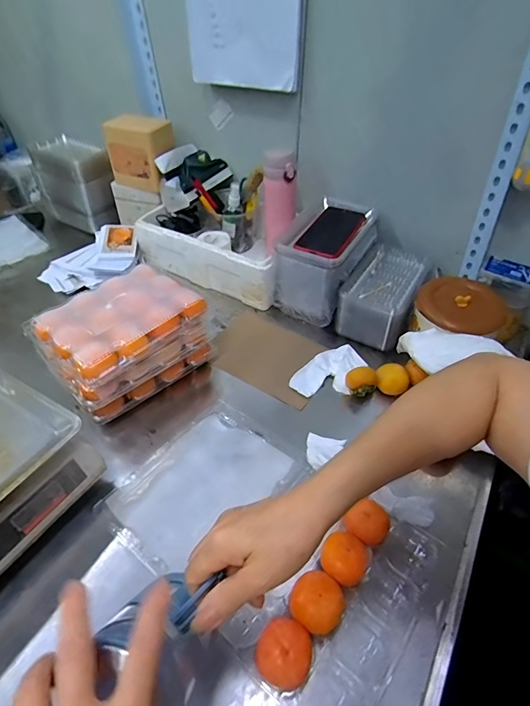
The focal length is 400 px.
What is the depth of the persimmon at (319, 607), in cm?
41.0
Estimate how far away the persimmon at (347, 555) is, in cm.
44.1
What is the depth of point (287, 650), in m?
0.357
